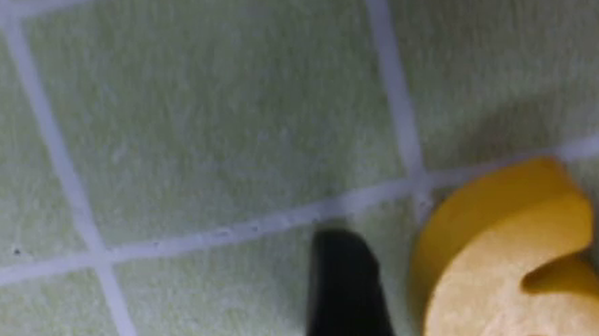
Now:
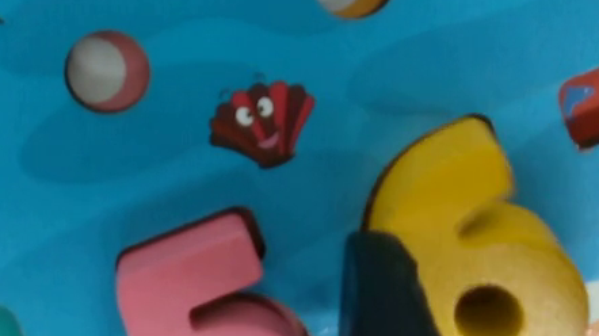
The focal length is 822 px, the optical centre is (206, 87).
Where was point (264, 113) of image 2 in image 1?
out of view
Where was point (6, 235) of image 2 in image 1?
out of view
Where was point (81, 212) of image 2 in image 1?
out of view
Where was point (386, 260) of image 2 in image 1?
on the gripper
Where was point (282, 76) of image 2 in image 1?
out of view
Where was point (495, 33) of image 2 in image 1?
out of view
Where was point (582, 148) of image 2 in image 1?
out of view
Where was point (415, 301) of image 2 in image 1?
on the gripper
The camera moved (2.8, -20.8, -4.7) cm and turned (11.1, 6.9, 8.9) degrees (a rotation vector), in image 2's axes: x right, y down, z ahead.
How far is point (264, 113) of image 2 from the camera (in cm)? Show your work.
Match in image 1: out of view, so can't triangulate
Estimated depth ≈ 12.4 cm
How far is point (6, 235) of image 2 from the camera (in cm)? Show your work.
Match in image 1: out of view, so can't triangulate
Estimated depth ≈ 12.4 cm
